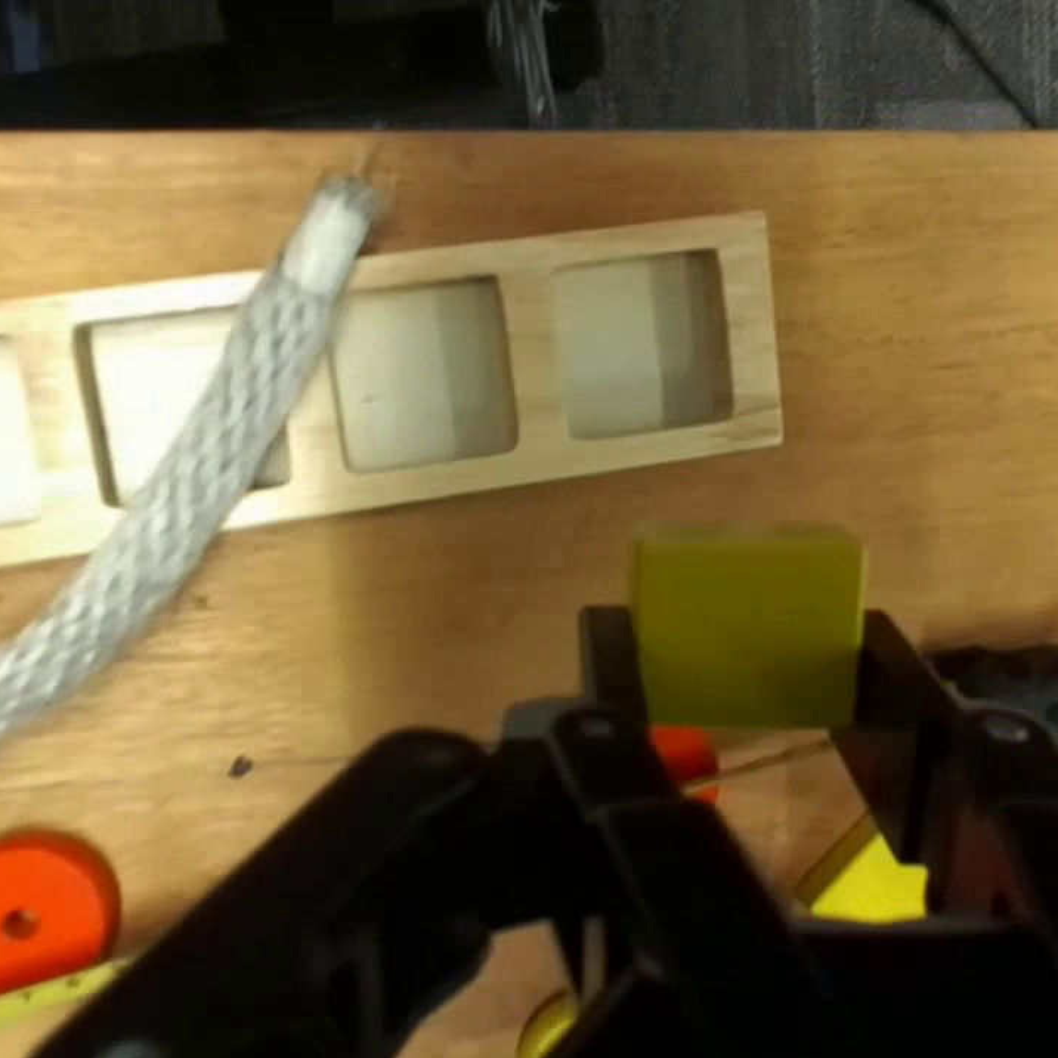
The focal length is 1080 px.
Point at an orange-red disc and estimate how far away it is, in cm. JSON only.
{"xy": [28, 899], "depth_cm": 23.9}
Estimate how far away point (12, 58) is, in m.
1.02
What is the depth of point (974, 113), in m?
1.21
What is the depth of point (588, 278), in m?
0.24
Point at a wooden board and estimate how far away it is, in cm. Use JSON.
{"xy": [547, 356], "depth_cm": 24.2}
